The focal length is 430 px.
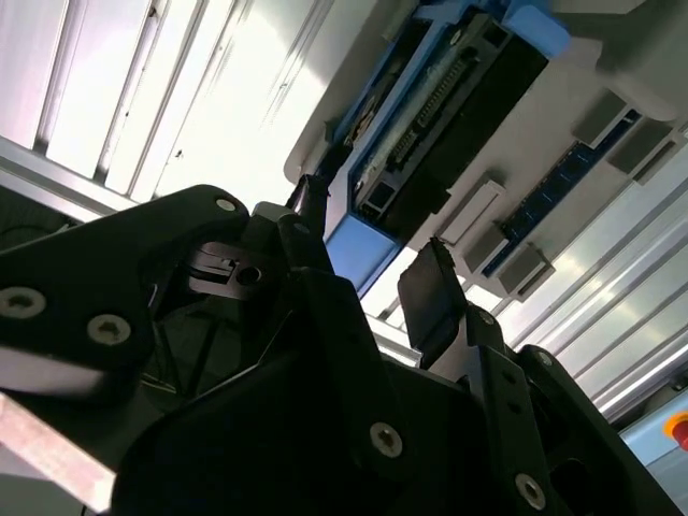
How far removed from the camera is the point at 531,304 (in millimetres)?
360

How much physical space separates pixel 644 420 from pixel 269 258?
1.469 feet

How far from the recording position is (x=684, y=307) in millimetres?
363

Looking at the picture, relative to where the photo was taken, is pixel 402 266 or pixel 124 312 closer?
pixel 124 312

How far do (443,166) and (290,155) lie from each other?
0.561ft

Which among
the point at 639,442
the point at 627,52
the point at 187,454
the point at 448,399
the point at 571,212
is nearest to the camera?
the point at 187,454

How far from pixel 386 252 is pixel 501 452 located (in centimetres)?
8.1

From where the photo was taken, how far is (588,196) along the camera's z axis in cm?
30.0

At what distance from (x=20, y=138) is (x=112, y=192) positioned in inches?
2.50

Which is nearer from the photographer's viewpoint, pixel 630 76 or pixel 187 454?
pixel 187 454

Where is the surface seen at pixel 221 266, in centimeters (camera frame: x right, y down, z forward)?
(-2.8, 0.2, 10.0)

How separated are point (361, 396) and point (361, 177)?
0.10 meters

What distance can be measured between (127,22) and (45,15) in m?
0.05

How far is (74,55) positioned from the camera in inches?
10.03

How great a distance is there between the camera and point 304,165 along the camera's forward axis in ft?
0.92

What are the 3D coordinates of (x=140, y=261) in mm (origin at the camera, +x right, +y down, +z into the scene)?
(-36, 1, 76)

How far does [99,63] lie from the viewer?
0.845 ft

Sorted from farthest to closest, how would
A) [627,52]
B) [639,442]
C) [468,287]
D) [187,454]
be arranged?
[639,442]
[468,287]
[627,52]
[187,454]

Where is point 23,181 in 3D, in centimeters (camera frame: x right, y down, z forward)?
(-21.9, -5.2, 29.0)

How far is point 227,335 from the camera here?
1398 millimetres

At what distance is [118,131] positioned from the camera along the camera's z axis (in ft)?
0.92

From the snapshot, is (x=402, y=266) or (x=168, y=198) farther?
(x=402, y=266)

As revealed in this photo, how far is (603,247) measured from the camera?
33.2 centimetres
